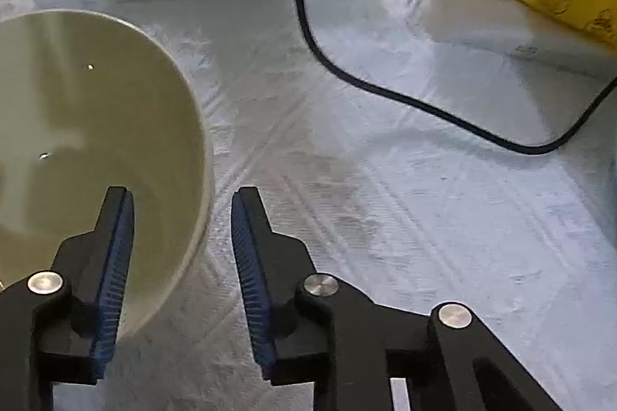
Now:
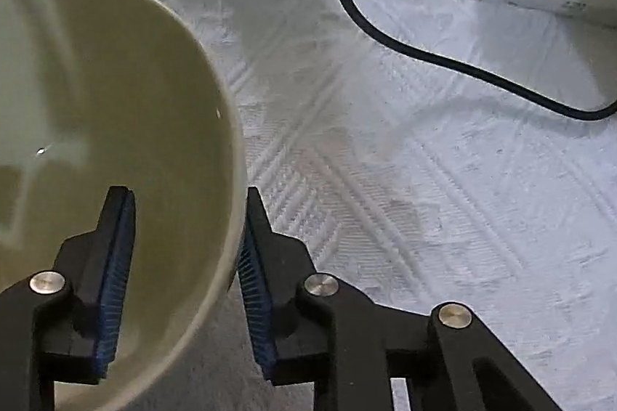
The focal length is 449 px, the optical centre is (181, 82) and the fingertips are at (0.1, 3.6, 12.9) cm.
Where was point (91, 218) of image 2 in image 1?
[90, 219]
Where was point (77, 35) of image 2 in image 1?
[77, 61]
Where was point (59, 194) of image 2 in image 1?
[54, 195]
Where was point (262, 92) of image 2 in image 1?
[232, 115]
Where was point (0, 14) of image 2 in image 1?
[7, 41]
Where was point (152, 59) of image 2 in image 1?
[141, 83]
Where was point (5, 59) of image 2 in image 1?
[7, 78]
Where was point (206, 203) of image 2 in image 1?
[181, 210]
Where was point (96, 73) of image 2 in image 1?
[91, 93]
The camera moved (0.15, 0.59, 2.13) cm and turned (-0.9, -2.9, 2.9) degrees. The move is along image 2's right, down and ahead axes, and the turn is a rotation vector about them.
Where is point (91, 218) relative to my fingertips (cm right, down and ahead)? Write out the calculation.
In image 1: (90, 219)
Lens distortion: too large to triangulate
Depth: about 14.6 cm
Right of the camera: about -3.0 cm
Down from the camera: about 4.7 cm
From the fingertips = (right, down, depth) - fingertips = (-3.0, 4.7, 14.6) - (0.1, 3.6, 12.9) = (-3.1, 1.1, 1.7) cm
Would the fingertips close on that exact spot? maybe
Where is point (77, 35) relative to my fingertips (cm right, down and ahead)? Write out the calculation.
In image 1: (77, 61)
Lens distortion: small
Corrected for the turn = (77, 61) rotated by (0.9, 2.9, -2.9) degrees = (100, 59)
Shift in y = 59 - 35 = 24 px
Pixels from centre = 59 - 82 = -23 px
Depth = (focal length * move down - pixels from centre * move ahead) / shift = (449 * 0.59 - (-23) * 2.13) / 24 = (264.91 - (-48.99)) / 24 = 313.9 / 24 = 13.1 cm
Right of the camera = (x - centre x) * depth / focal length = (77 - 181) * 13.1 / 449 = -3.0 cm
Down from the camera = (y - centre y) * depth / focal length = (35 - 82) * 13.1 / 449 = -1.4 cm
From the fingertips = (right, down, depth) - fingertips = (-3.0, -1.4, 13.1) - (0.1, 3.6, 12.9) = (-3.1, -5.0, 0.2) cm
Would the fingertips close on that exact spot? no
